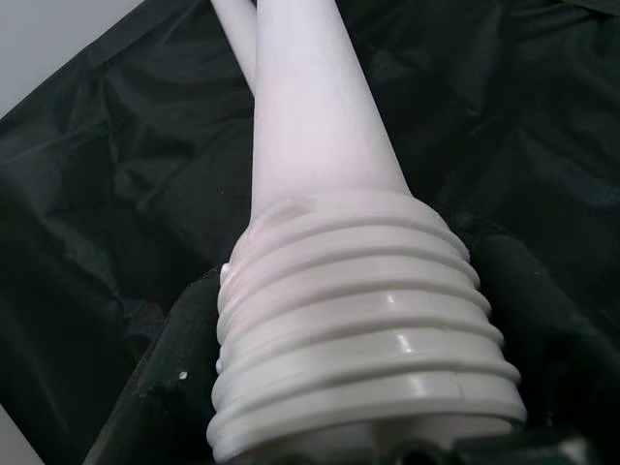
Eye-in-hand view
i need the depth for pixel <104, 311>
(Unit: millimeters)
173
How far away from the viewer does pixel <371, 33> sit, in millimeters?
237
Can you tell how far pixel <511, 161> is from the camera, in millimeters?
153
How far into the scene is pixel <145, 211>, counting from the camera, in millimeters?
204
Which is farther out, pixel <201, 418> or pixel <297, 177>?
pixel <297, 177>
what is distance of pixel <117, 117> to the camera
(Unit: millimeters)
278
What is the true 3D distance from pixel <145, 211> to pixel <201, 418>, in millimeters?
164
